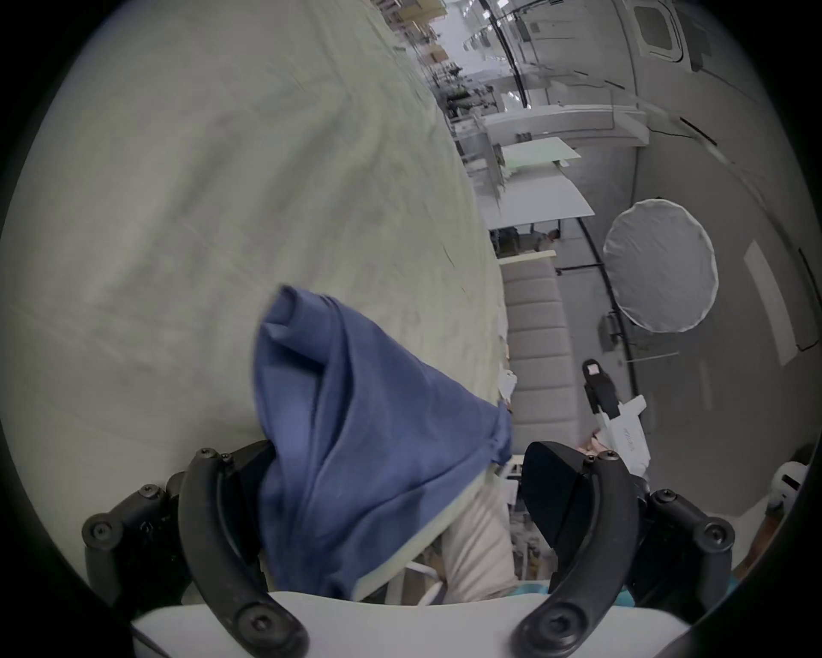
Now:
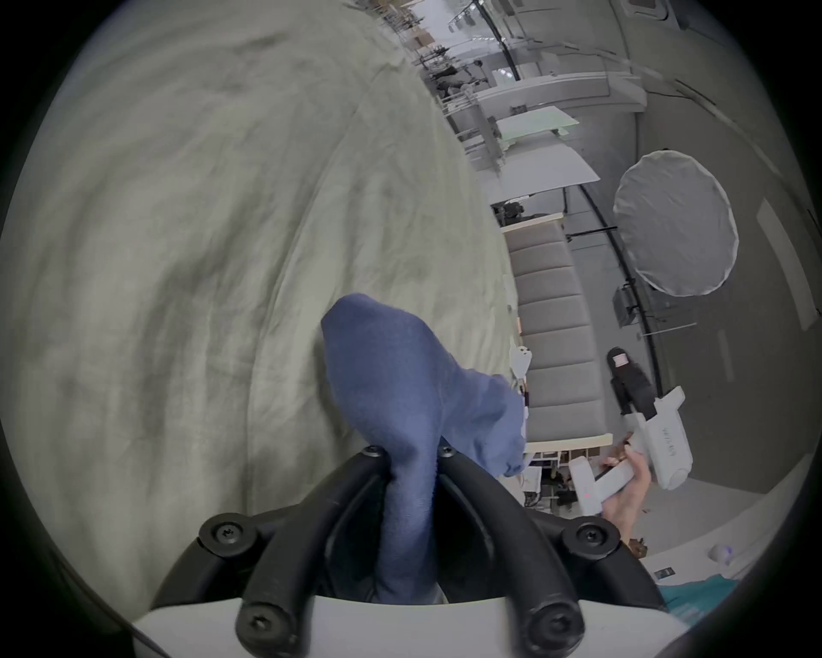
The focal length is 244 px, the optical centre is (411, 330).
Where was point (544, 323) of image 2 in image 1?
[529, 351]
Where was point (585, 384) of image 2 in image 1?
[562, 406]
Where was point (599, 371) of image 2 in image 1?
[576, 394]
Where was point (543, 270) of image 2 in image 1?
[532, 302]
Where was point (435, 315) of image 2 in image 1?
[457, 358]
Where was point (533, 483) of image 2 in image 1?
[510, 495]
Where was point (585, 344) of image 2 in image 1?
[565, 372]
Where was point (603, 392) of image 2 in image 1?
[579, 413]
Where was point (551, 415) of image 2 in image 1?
[530, 431]
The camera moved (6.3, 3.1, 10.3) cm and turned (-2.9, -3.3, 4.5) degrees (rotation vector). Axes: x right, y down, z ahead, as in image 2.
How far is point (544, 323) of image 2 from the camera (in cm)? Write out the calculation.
Match in image 1: (529, 351)
Lens distortion: too large to triangulate
Depth by eye ~ 100.9 cm
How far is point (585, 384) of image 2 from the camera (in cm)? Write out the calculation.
Match in image 1: (562, 406)
Lens distortion: too large to triangulate
Depth by eye ~ 83.8 cm
